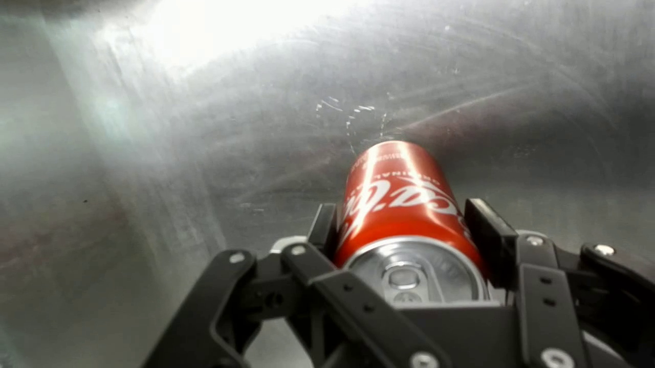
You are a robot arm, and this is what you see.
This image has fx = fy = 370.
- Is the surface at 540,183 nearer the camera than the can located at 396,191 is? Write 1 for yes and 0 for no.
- 0
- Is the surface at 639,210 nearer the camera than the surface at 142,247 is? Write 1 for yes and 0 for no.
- 1
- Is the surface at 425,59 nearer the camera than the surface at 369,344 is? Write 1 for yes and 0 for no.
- 0
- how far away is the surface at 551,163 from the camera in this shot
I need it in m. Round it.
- 0.20 m.
